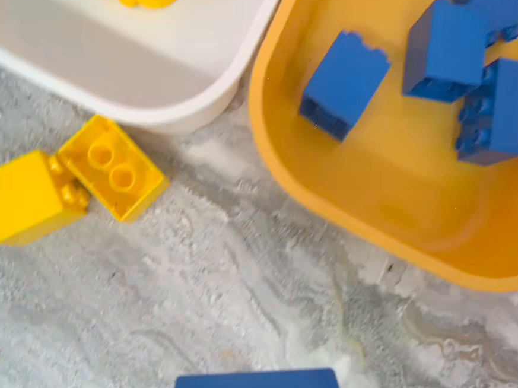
As a shutter curtain closes across the frame starting from the left, which is hidden last, the yellow lego at pixel (27, 197) or the yellow brick at pixel (106, 160)?
Options: the yellow lego | the yellow brick
-> the yellow brick
To correct an aim that landed on the yellow brick at pixel (106, 160) when the blue brick at pixel (351, 71) was the target, which way in the image should it move, right or left?
Options: right | left
-> right
After the yellow lego at pixel (27, 197) and the blue brick at pixel (351, 71) trade places, the yellow lego at pixel (27, 197) ends up on which side of where it started in the image, left or right?
Options: left | right
-> right
